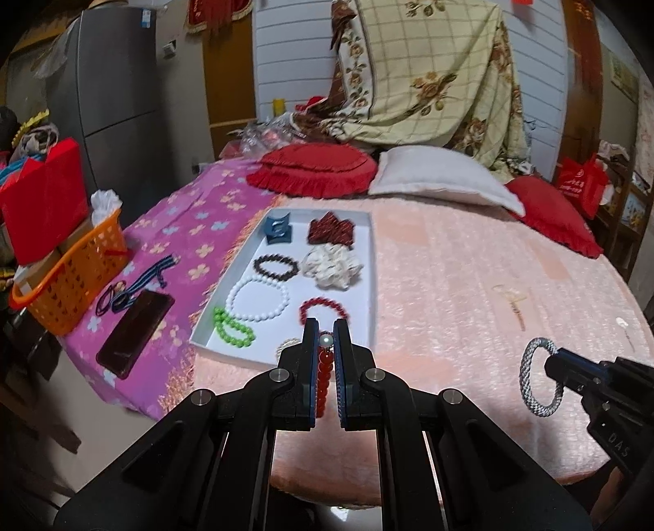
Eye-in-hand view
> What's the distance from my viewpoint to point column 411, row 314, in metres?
about 0.327 m
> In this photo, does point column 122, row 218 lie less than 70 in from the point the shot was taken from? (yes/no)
yes
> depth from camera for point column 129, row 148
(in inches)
about 35.4 in
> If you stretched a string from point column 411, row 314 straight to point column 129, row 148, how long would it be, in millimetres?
about 1425 mm
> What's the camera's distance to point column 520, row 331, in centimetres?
about 28.4 cm
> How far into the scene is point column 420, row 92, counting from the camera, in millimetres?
about 840 mm
